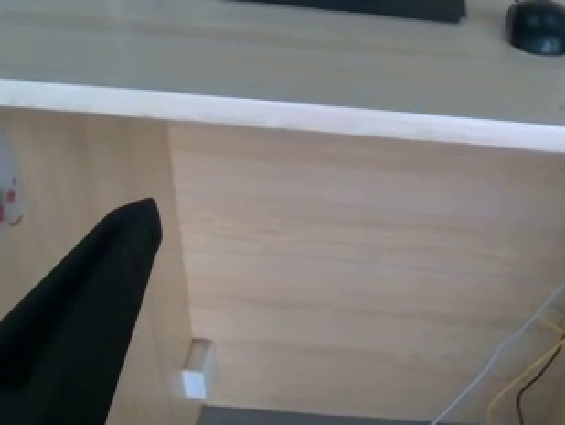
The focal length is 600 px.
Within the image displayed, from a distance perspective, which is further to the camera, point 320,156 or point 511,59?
point 320,156

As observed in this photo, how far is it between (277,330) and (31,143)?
2.144 ft

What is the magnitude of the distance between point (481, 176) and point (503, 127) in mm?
528

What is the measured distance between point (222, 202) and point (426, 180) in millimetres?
324

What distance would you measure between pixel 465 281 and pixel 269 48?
2.188 feet

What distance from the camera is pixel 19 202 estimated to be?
55.3 centimetres

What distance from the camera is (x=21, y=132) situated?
0.547 m

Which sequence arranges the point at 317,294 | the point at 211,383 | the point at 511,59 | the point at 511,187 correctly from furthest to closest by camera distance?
the point at 211,383 → the point at 317,294 → the point at 511,187 → the point at 511,59

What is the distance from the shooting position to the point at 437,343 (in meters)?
1.072

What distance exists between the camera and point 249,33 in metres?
0.474

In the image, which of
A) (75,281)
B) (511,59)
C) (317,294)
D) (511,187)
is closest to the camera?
(75,281)

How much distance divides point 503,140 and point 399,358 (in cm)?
80.9

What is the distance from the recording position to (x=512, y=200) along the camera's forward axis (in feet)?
2.898

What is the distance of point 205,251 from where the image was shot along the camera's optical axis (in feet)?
3.373

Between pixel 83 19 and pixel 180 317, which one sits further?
pixel 180 317

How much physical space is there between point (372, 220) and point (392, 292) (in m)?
0.156

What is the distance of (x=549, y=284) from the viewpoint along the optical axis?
3.149ft

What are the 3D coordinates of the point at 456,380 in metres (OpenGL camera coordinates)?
(0.340, -0.329, -1.119)

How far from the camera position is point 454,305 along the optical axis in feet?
3.334

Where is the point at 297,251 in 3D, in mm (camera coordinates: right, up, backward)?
(27, -68, -1001)

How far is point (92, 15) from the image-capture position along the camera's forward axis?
0.502 m

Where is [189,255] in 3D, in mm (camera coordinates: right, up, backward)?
(-156, -76, -1039)
